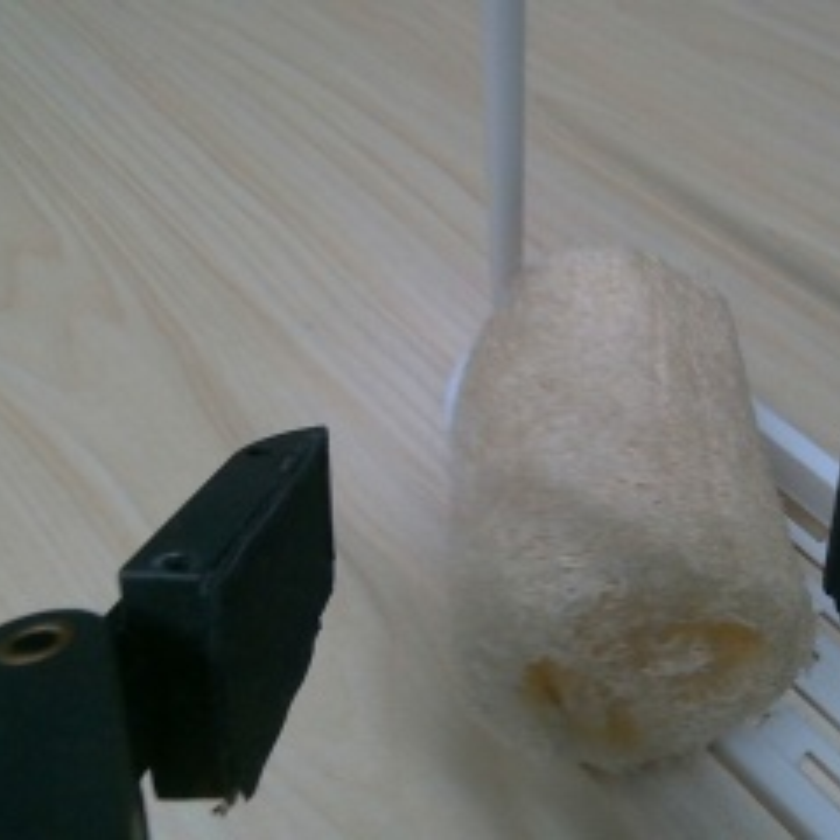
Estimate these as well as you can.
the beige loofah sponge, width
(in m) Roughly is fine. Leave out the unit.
0.06
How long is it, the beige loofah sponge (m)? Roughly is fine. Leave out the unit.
0.09
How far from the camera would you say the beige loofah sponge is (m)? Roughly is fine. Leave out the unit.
0.11
